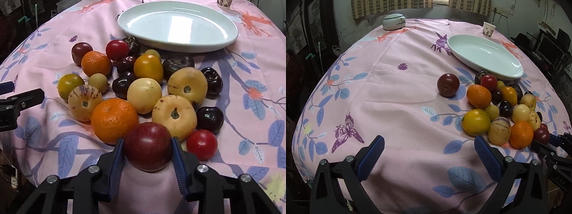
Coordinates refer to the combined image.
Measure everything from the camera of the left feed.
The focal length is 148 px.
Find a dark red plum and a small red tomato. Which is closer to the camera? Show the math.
Dark red plum: at (149, 150), depth: about 9.9 cm
Small red tomato: at (202, 144), depth: about 11.9 cm
Depths: 9.9 < 11.9
Closer: dark red plum
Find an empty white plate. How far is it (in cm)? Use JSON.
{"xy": [179, 26], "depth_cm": 29.2}
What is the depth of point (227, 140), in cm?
14.2
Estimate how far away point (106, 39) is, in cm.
27.2
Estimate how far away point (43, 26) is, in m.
0.388
